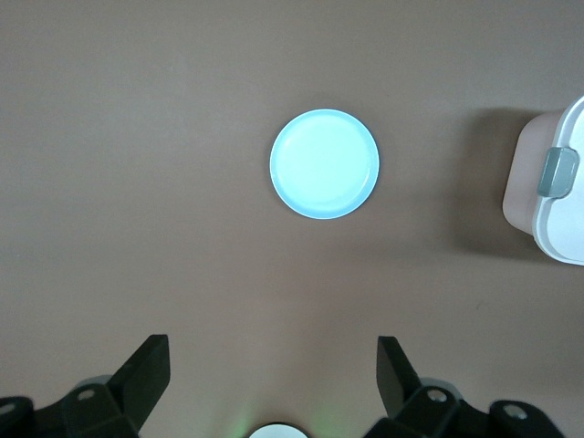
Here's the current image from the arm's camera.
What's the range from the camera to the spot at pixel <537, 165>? around 20.1 inches
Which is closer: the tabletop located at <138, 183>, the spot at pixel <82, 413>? the spot at pixel <82, 413>
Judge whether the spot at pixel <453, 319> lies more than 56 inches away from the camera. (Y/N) N
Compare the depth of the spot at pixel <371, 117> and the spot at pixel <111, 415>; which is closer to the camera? the spot at pixel <111, 415>
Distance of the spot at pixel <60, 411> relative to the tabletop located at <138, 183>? around 23.5 inches
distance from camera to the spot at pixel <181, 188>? around 25.2 inches
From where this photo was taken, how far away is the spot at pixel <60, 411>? around 3.9 inches
